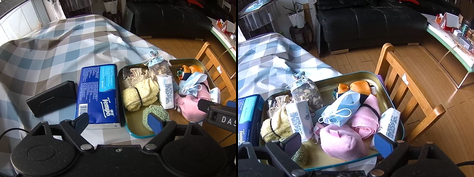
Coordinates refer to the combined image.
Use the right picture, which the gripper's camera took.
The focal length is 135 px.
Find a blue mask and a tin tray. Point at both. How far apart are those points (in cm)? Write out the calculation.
Blue mask: pixel (340, 113), depth ≈ 23.2 cm
Tin tray: pixel (373, 77), depth ≈ 32.4 cm
Gap in the image plane ≈ 11.5 cm
Depth gap = 32.4 − 23.2 = 9.2 cm
Total distance = √(gap in the image plane² + depth gap²) = √(11.5² + 9.2²) = 14.7 cm
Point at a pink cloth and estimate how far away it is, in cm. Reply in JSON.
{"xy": [344, 145], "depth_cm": 18.4}
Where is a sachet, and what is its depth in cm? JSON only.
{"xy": [307, 93], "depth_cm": 28.8}
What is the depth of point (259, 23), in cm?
69.9
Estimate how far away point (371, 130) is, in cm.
23.3
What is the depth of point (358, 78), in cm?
33.9
